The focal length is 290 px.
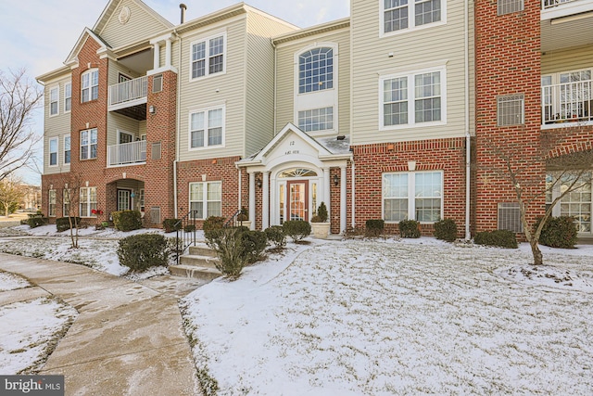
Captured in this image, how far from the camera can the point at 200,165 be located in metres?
14.1

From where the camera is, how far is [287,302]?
4.64m

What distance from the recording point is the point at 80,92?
58.6 feet

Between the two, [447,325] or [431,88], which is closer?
[447,325]

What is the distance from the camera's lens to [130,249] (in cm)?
723

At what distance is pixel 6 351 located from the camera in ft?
11.4

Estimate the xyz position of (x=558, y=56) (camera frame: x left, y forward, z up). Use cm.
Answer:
(-946, 1044, 512)

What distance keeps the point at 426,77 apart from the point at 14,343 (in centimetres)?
1230

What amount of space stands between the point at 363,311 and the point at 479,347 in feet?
4.73

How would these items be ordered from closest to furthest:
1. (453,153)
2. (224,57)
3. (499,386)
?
(499,386) → (453,153) → (224,57)

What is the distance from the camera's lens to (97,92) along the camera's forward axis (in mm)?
17188

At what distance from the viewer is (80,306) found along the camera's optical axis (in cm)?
507

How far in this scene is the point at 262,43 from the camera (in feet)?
46.2

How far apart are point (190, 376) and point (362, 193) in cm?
894

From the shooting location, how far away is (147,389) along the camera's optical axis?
276cm

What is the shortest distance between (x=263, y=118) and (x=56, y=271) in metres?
10.1

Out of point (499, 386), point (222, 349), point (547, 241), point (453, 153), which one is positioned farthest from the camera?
point (453, 153)

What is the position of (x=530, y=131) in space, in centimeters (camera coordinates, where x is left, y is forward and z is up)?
(-716, 884, 204)

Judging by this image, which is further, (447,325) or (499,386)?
(447,325)

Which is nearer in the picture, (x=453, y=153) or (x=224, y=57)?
(x=453, y=153)

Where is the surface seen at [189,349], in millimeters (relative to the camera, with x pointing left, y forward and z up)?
(1310, 3537, -1849)

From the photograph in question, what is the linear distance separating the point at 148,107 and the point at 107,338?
1407cm

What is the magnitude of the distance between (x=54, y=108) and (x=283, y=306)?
23.7m
